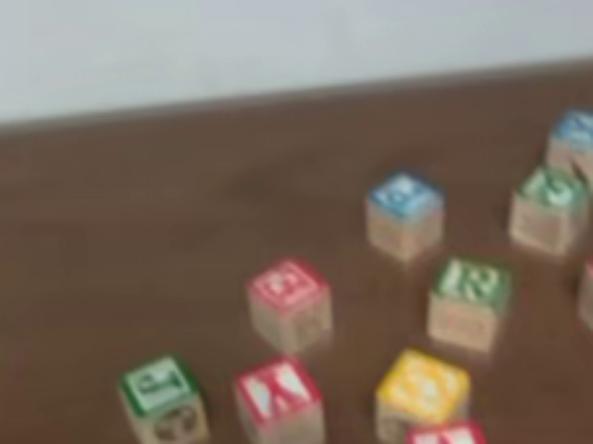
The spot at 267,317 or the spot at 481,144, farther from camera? I'd go with the spot at 481,144.
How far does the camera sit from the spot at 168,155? Roughly 56.0 centimeters.
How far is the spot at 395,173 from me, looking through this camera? I'd estimate 52.6 centimeters.
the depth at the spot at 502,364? 40.8 centimeters from the camera.
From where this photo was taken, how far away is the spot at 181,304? Around 45.2 centimeters.
